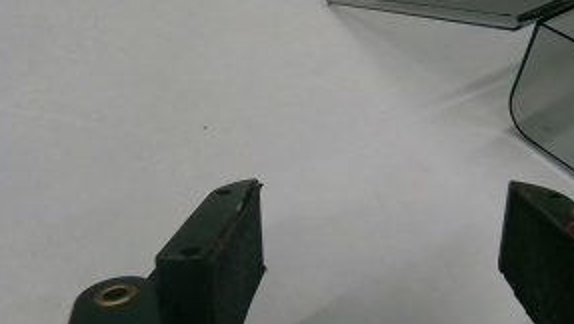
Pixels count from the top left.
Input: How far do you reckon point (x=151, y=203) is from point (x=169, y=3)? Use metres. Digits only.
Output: 0.139
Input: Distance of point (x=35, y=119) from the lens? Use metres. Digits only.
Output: 0.183
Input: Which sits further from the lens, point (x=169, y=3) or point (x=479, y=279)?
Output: point (x=169, y=3)
